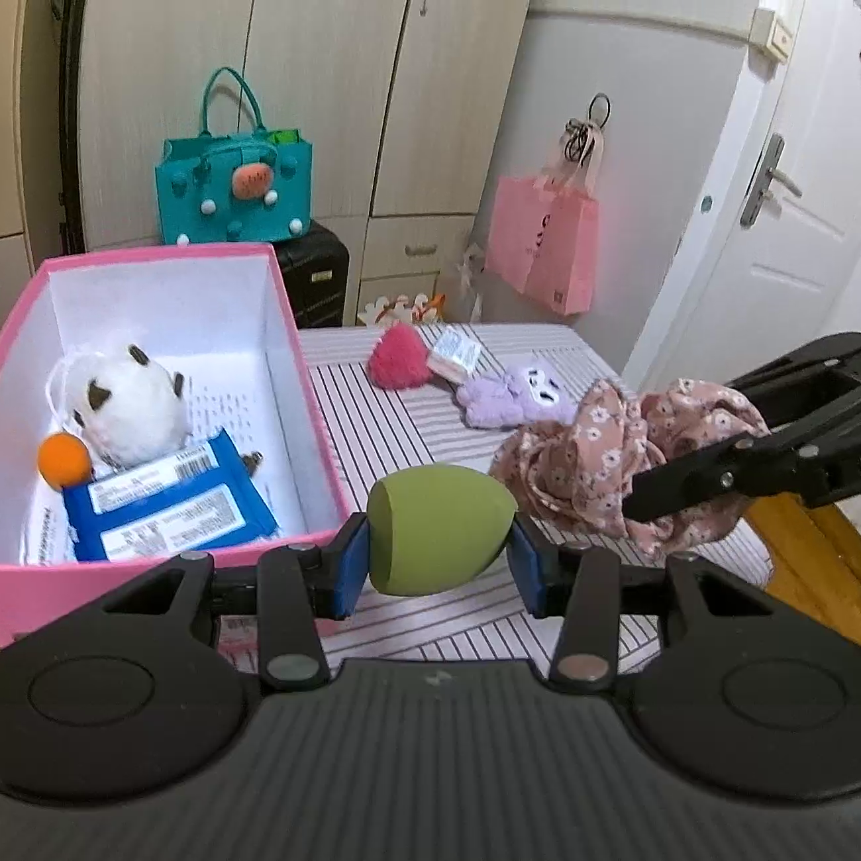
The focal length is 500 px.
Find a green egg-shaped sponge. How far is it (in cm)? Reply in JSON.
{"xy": [439, 526], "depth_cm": 13.3}
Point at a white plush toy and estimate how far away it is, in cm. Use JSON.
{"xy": [121, 404], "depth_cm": 27.3}
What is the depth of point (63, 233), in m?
0.95
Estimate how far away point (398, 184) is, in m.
1.17
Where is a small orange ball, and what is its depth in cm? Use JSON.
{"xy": [64, 460], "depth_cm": 25.7}
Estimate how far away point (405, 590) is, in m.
0.13
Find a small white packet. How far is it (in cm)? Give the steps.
Position in the image: (455, 351)
Opposite edges: (435, 343), (475, 369)
Size in the image = √((475 − 435)² + (369 − 343)²) = 48 px
True size ≈ 4.2 cm
Distance from the camera = focal length × true size ÷ size in the image = 500 × 4.2 ÷ 48 = 43.8 cm
